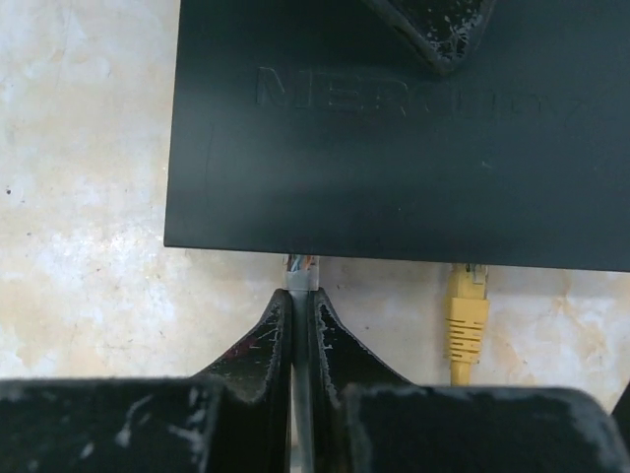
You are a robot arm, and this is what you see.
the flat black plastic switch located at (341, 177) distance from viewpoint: 5 in
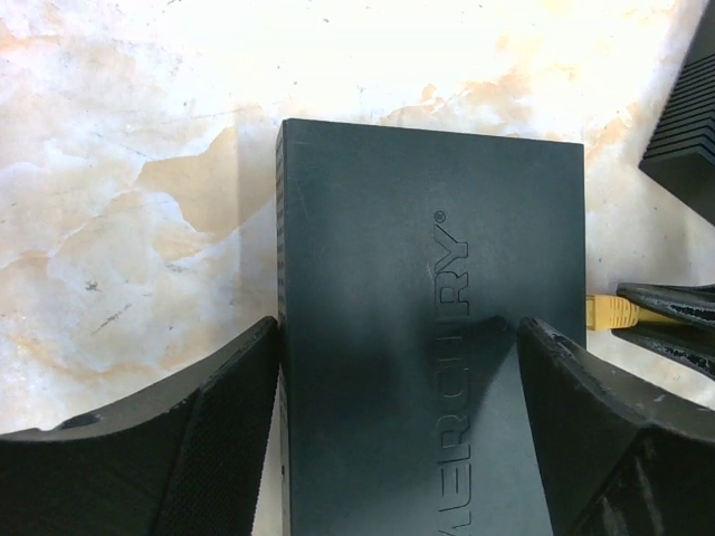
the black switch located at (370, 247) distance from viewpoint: 5 in
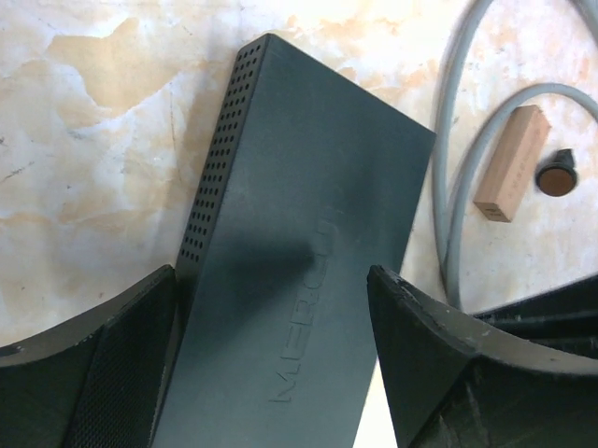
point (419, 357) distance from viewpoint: 4 in
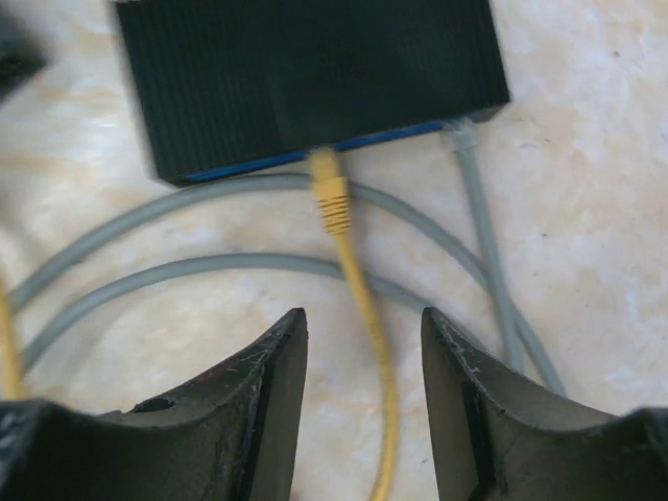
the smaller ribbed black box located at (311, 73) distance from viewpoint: 7 in
